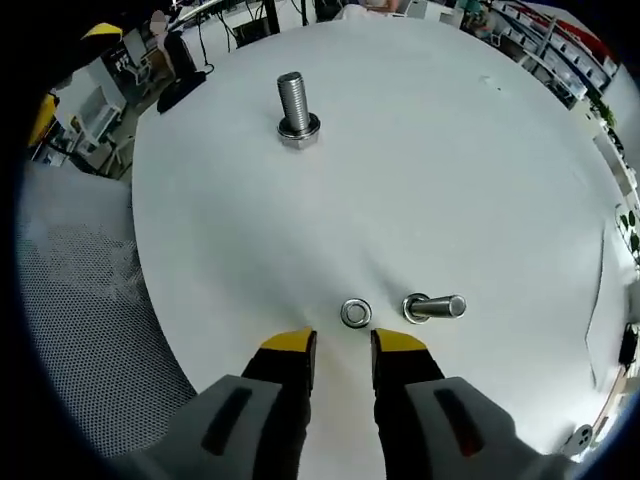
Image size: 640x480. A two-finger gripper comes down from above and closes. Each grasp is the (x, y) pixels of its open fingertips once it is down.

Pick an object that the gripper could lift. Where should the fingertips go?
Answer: [[407, 324], [448, 292]]

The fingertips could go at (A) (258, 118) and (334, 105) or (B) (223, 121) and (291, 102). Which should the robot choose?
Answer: A

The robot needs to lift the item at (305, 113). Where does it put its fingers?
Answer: [[261, 107], [332, 111]]

